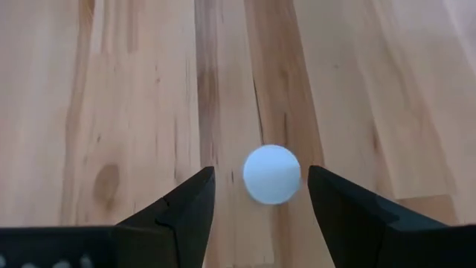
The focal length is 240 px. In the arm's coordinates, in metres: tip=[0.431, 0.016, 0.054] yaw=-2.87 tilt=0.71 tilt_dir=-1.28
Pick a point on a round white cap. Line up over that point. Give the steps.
Round white cap: pixel (272, 173)
Going straight down, the gripper lands at: (266, 174)
Error right in the picture ≈ 0.003 m
Error up in the picture ≈ 0.000 m
Picture right, in the arm's axes = (cos(yaw), sin(yaw)) = (cos(-2.87), sin(-2.87)) = (-0.963, -0.268)
Picture up, in the arm's axes = (-sin(yaw), cos(yaw)) = (0.268, -0.963)
Move = error right × picture right + error up × picture up = 0.003 × (-0.963, -0.268) + 0.000 × (0.268, -0.963) = (-0.003, -0.001) m
Target = tip + move = (0.431, 0.016) + (-0.003, -0.001) = (0.428, 0.015) m
Length of the move = √((-0.003)² + (-0.001)²) = 0.003 m
Lined up before moving (within 0.02 m)? 0.003 < 0.02, so yes
